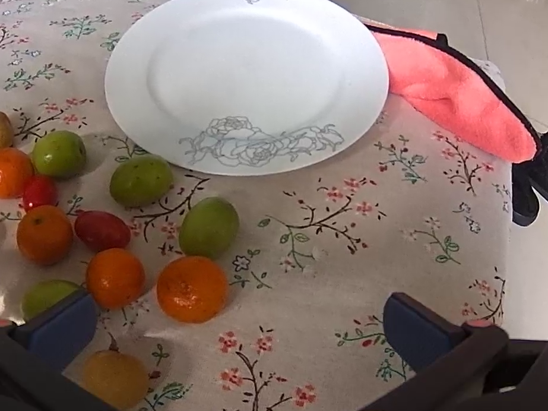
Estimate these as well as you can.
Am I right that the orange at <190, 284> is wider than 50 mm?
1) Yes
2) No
2) No
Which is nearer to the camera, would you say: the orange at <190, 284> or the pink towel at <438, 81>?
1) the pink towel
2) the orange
2) the orange
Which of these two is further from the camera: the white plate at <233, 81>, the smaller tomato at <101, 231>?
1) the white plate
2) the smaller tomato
1) the white plate
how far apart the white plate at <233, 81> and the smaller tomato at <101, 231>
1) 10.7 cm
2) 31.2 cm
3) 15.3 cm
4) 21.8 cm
3) 15.3 cm
